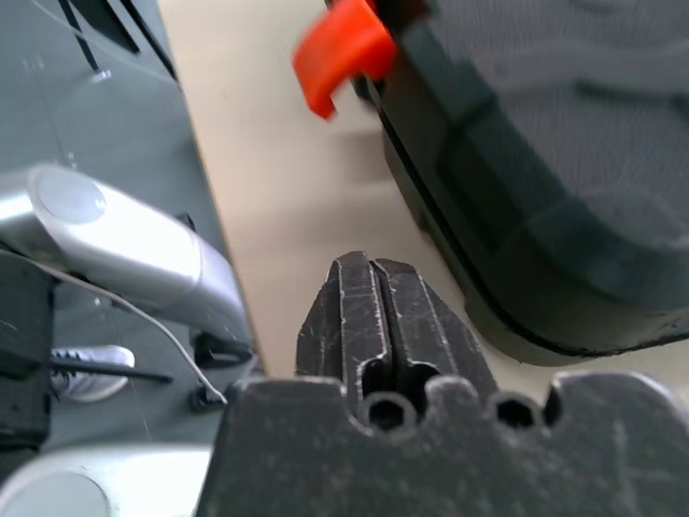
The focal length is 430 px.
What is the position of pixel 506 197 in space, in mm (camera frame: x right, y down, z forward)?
(44, -15, 113)

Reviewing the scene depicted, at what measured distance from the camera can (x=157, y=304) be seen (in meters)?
0.419

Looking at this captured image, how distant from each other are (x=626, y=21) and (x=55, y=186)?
0.380m

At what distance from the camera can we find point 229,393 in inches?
2.18

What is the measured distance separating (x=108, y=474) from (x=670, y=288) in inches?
11.95

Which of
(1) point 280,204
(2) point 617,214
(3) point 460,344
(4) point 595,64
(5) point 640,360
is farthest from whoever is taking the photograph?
(1) point 280,204

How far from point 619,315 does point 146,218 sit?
0.396 m

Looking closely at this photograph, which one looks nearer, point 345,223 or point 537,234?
point 537,234

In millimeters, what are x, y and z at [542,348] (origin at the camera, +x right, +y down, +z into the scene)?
(63, 29, 132)

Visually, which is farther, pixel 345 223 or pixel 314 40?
pixel 345 223

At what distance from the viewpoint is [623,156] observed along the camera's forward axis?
4.16 inches

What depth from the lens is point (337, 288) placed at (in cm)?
7.7

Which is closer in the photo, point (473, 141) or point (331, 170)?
point (473, 141)

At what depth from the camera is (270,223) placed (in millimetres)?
175

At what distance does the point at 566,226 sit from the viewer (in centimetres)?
10.2

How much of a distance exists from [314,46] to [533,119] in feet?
0.261

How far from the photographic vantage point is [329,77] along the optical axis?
0.476ft

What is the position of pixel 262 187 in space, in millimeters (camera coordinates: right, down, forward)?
(-34, -29, 184)

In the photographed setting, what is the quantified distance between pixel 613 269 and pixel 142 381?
3.270 feet

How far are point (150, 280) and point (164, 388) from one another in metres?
0.613

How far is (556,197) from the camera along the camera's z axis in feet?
0.341

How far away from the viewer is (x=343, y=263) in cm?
8.7

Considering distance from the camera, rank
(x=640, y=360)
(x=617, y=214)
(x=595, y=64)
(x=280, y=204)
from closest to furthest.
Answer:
(x=617, y=214) < (x=595, y=64) < (x=640, y=360) < (x=280, y=204)
